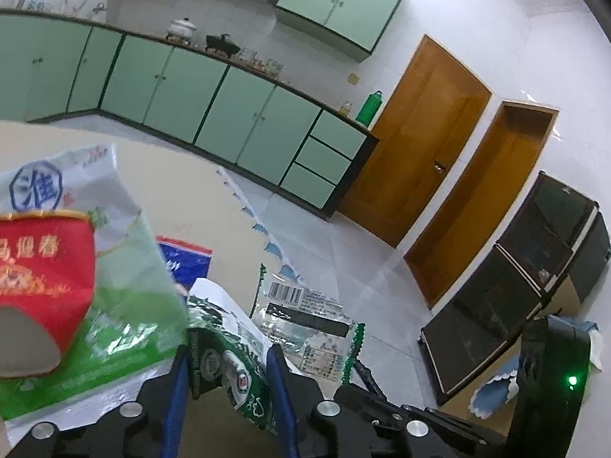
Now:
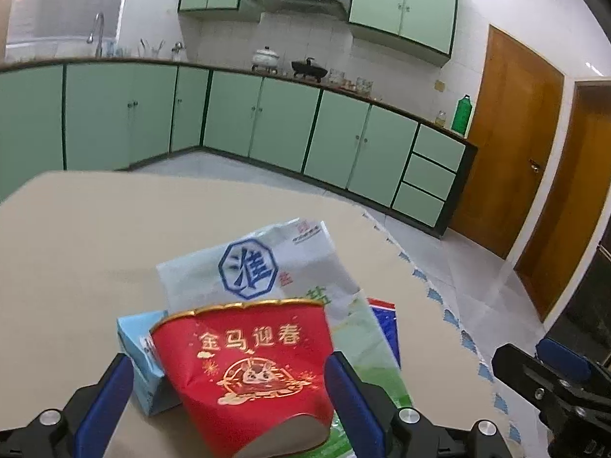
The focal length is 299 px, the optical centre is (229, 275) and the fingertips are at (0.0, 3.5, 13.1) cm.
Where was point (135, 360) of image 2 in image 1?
out of view
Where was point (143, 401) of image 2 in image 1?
out of view
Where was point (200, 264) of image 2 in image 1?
out of view
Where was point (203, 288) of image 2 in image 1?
out of view
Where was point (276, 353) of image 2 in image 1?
[35, 263]
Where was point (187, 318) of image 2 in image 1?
out of view
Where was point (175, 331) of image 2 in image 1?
out of view
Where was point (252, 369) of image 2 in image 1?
[8, 276]
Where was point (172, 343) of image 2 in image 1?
out of view
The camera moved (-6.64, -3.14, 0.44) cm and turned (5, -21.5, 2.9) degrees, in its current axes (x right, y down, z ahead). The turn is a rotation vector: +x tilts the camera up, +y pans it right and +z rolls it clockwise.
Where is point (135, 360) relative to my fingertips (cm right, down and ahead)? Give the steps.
Match in image 1: out of view, so can't triangulate
Depth ≈ 15.1 cm
Right of the camera ≈ -5.0 cm
Down from the camera ≈ 4.6 cm
Offset = (right, down, depth) − fingertips = (-5.0, 4.6, 15.1) − (0.0, 3.5, 13.1) = (-5.0, 1.1, 2.0) cm
Is that point where the fingertips would close? no
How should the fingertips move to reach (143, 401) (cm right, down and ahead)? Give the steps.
Match in image 1: out of view, so can't triangulate
Depth ≈ 14.8 cm
Right of the camera ≈ -4.7 cm
Down from the camera ≈ 6.9 cm
Offset = (right, down, depth) − fingertips = (-4.7, 6.9, 14.8) − (0.0, 3.5, 13.1) = (-4.7, 3.4, 1.7) cm
Is that point where the fingertips would close? no
